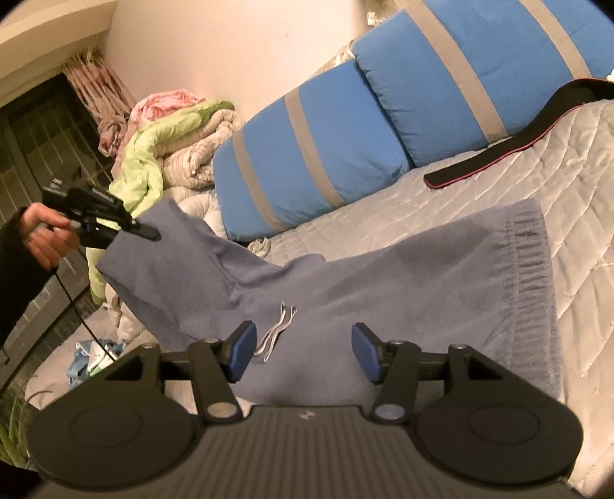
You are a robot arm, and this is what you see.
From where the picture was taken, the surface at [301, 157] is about 65.7 centimeters away.
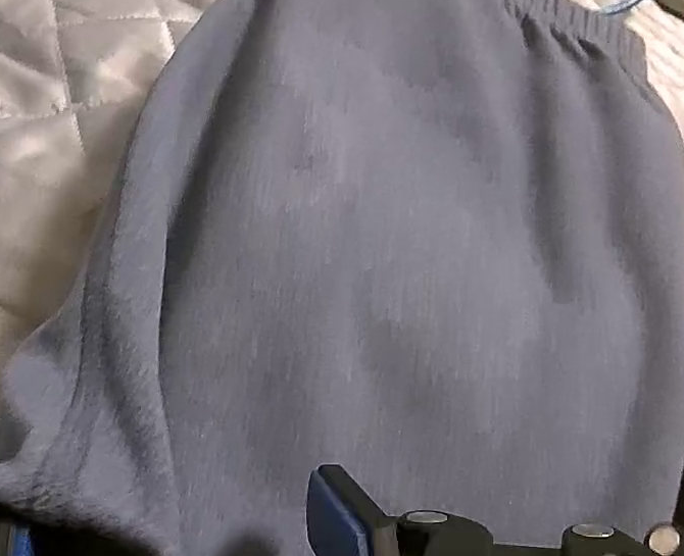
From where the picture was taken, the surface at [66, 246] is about 21.9 centimeters away.
